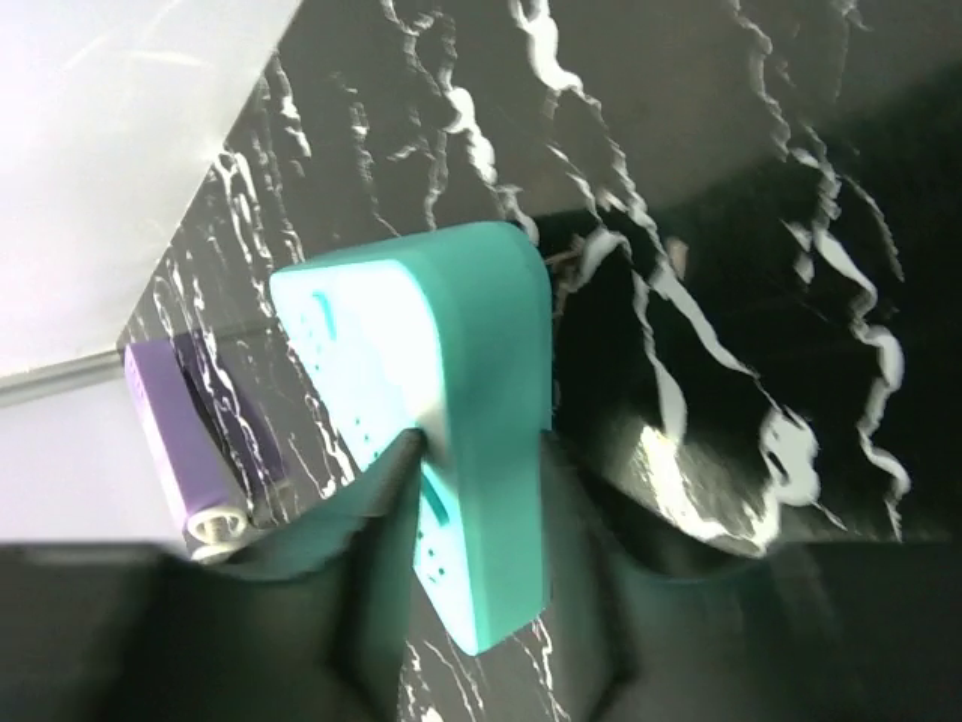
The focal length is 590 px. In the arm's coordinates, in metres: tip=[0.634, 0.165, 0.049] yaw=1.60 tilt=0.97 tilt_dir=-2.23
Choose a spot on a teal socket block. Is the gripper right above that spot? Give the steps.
Teal socket block: at (423, 330)
Spot straight below the gripper: (479, 444)
Error right in the image ≈ 0.003 m
Error up in the image ≈ 0.033 m
Image right, in the arm's axes = (cos(yaw), sin(yaw)) = (cos(1.60), sin(1.60)) = (-0.029, 1.000)
Image up, in the arm's axes = (-sin(yaw), cos(yaw)) = (-1.000, -0.029)
Move = error right × image right + error up × image up = 0.003 × (-0.029, 1.000) + 0.033 × (-1.000, -0.029) = (-0.033, 0.002) m
Target = tip + move = (0.634, 0.165) + (-0.033, 0.002) = (0.601, 0.167) m
Distance to move = √((-0.033)² + 0.002²) = 0.033 m
Lined up (within 0.02 m)? 0.033 ≥ 0.02, so no
